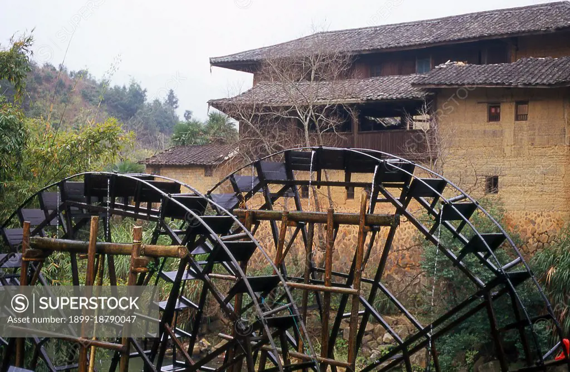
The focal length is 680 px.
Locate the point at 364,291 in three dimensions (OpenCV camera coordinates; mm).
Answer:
(1948, 2583, 16672)

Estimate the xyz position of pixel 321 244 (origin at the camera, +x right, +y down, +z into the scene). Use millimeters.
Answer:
(960, 1524, 17875)

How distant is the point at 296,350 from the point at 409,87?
10.7 m

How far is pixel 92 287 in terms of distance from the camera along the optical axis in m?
8.13

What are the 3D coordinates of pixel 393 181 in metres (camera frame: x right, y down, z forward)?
(1.61, -0.07, 10.11)

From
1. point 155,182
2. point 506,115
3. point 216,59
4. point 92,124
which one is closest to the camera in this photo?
point 155,182

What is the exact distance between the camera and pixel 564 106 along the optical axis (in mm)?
16969

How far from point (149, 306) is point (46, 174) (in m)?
4.00

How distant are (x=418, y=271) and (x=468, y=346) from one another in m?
3.38

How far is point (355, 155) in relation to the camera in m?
10.3

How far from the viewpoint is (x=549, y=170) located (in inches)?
672

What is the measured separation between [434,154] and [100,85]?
118ft

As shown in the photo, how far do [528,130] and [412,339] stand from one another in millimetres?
9542

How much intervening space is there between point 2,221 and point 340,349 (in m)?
8.02

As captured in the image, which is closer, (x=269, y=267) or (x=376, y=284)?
(x=376, y=284)

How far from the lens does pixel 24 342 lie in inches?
357

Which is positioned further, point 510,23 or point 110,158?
point 510,23

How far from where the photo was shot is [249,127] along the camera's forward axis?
20.3 metres

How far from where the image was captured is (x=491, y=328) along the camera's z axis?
9234 mm

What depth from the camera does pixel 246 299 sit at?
54.6ft

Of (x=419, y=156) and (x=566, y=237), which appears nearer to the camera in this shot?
(x=566, y=237)

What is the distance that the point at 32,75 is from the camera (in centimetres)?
3716

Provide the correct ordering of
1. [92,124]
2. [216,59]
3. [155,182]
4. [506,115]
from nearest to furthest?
[155,182]
[92,124]
[506,115]
[216,59]
